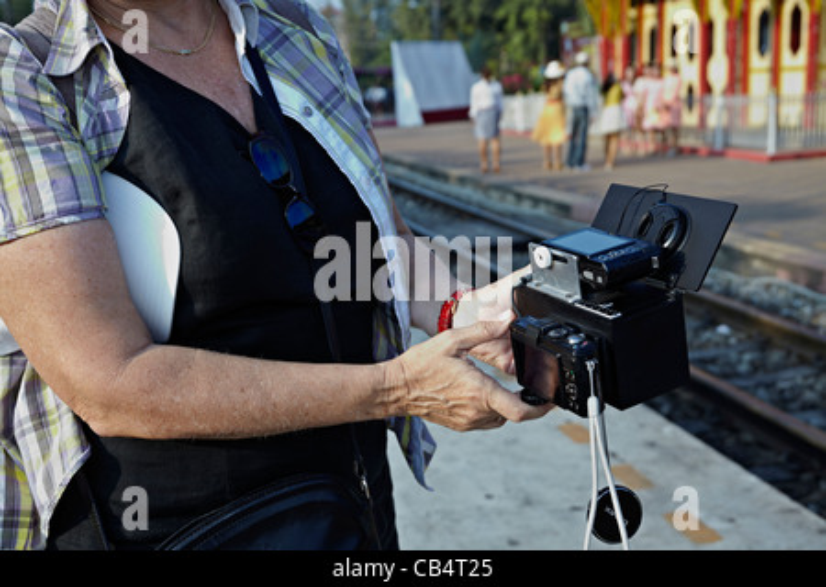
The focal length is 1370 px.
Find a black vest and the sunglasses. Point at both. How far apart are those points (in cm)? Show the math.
Black vest: at (230, 298), depth ≈ 139.7 cm
Sunglasses: at (287, 191), depth ≈ 143.9 cm
Gap across the image ≈ 12.4 cm
Depth gap = 143.9 - 139.7 = 4.2 cm
Straight-line distance = sqrt(gap across the image^2 + depth gap^2) = sqrt(12.4^2 + 4.2^2) = 13.1 cm
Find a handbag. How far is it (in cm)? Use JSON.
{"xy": [285, 520], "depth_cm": 142.0}
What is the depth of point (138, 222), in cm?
136.3
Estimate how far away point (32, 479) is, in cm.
141.0
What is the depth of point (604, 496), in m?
1.378
